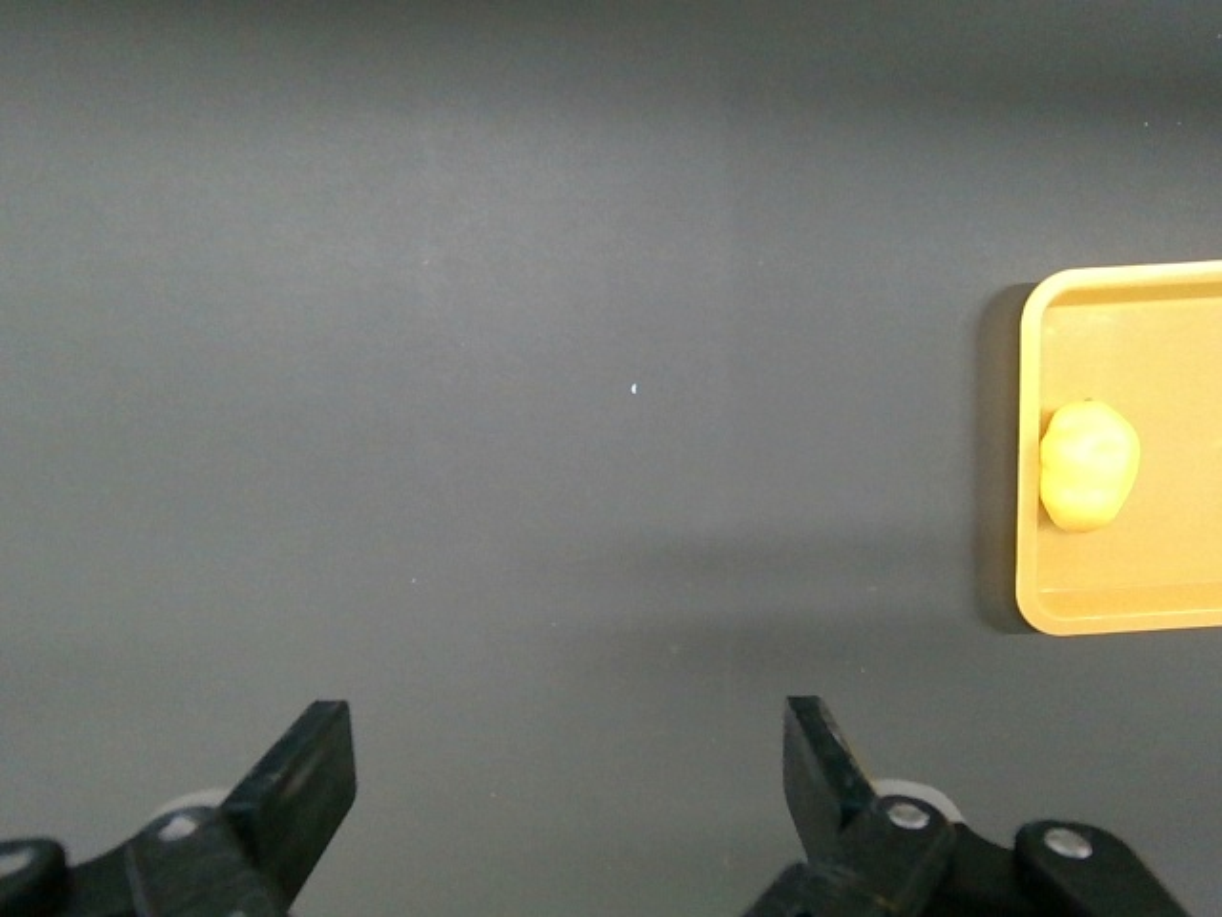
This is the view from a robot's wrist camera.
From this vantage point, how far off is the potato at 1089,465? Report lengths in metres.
I'd say 0.489m.
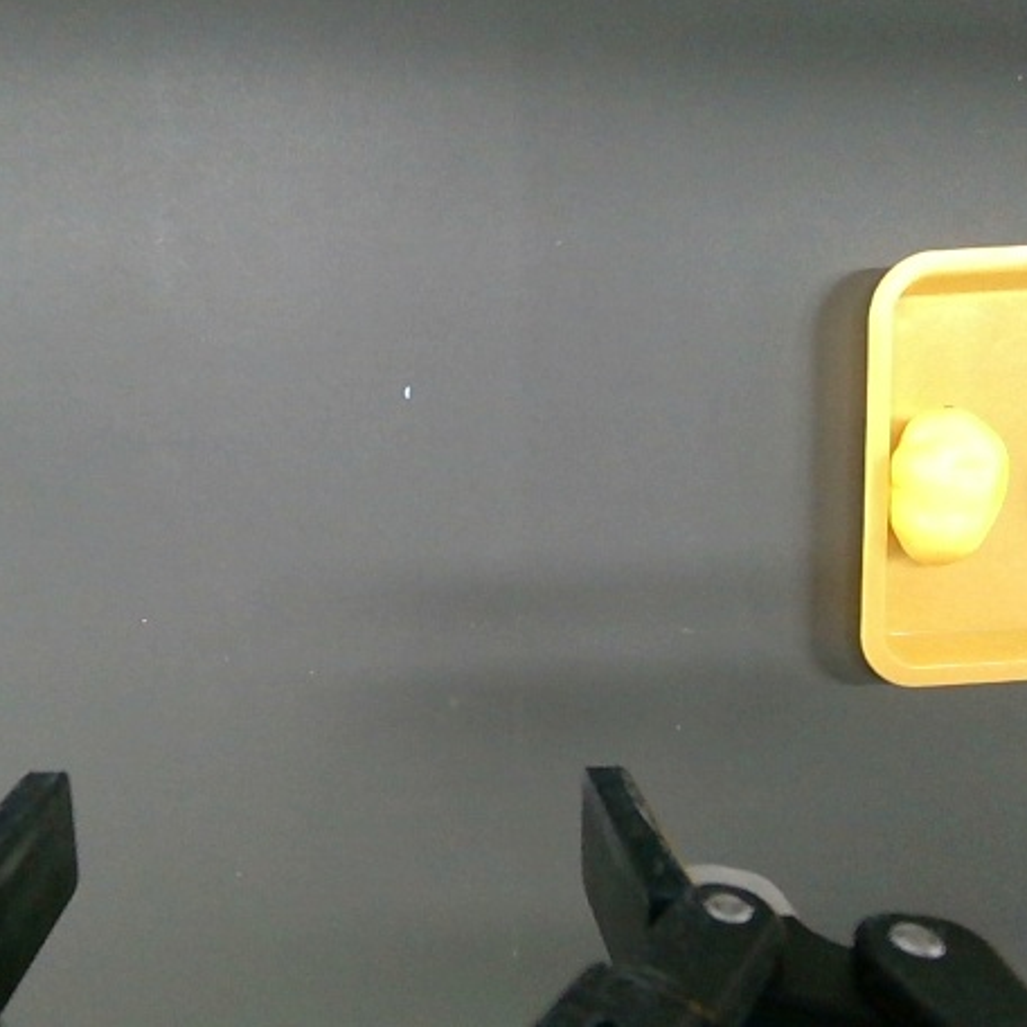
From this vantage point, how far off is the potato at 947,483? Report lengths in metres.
I'd say 0.484m.
